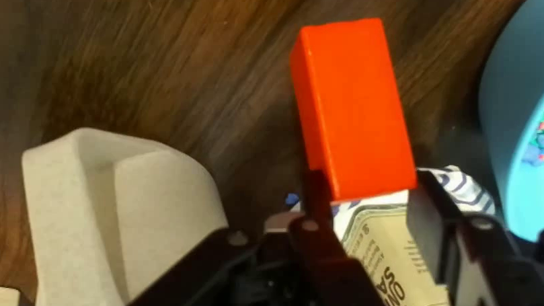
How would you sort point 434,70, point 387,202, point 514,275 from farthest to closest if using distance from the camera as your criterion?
1. point 387,202
2. point 434,70
3. point 514,275

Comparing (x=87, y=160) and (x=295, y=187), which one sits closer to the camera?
(x=87, y=160)

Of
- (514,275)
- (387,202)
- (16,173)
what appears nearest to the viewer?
(514,275)

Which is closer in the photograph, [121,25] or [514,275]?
[514,275]

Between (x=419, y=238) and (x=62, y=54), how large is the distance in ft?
0.475

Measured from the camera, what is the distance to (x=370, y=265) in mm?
267

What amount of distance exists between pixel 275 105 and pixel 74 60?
0.087 metres

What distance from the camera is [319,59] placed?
0.161m

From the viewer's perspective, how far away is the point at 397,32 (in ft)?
0.727

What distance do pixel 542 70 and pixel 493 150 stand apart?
0.049m

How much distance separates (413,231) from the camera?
0.542 ft

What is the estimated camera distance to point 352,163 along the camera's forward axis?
6.16 inches

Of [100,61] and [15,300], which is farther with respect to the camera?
[15,300]

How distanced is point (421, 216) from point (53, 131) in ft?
0.490

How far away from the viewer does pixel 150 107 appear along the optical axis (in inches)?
8.29

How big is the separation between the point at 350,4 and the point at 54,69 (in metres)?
0.121

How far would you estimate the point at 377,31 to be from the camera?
0.164 metres

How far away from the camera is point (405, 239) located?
0.266 metres

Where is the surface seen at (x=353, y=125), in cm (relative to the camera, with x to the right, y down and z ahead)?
(2.6, -0.9, 15.9)

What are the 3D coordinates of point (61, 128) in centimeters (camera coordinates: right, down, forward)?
(-8.7, -1.0, 20.5)

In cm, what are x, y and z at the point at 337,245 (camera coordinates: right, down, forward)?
(1.6, 2.2, 11.9)

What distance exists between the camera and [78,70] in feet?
0.628

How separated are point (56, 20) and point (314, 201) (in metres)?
0.115
